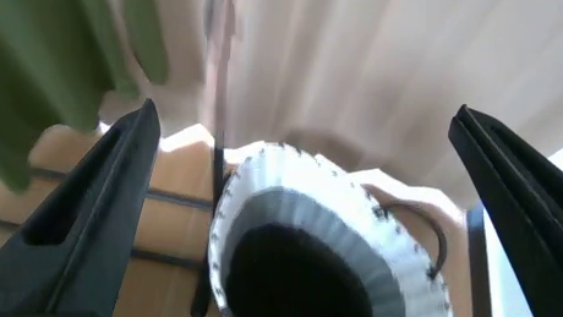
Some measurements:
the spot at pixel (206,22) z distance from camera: 28.4 inches.
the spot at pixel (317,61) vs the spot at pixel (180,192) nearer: The spot at pixel (317,61).
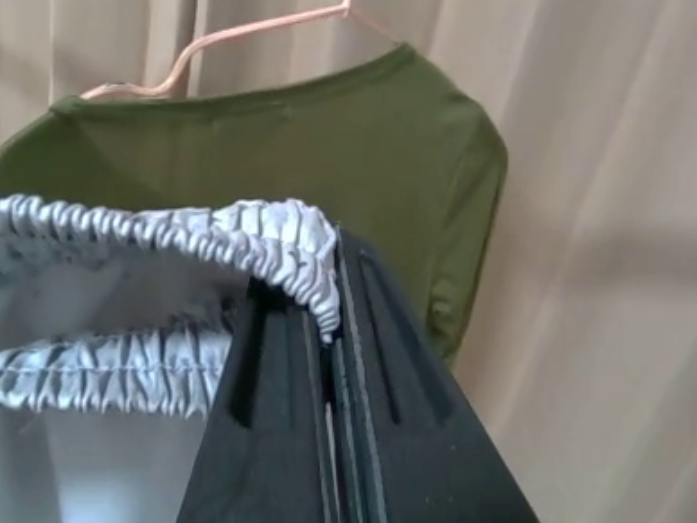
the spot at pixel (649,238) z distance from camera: 21.4 inches.
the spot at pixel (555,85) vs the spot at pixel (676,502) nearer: The spot at pixel (555,85).
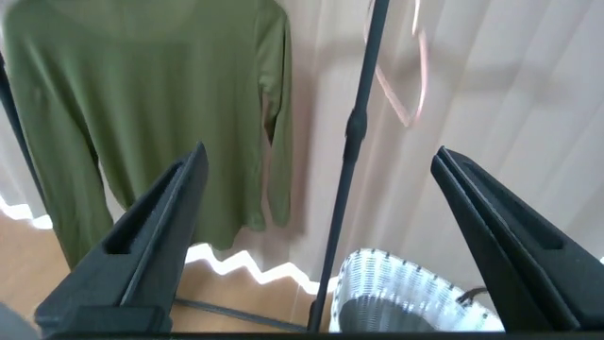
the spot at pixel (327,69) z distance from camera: 27.2 inches.
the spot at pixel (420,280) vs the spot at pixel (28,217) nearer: The spot at pixel (420,280).
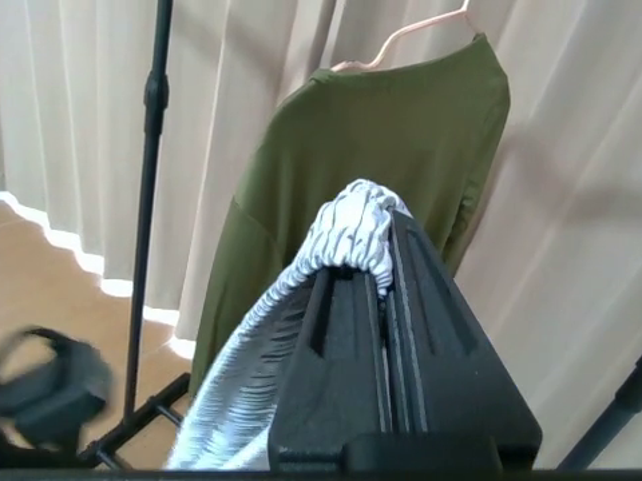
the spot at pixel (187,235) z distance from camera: 37.7 inches.
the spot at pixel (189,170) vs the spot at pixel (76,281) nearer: The spot at pixel (189,170).
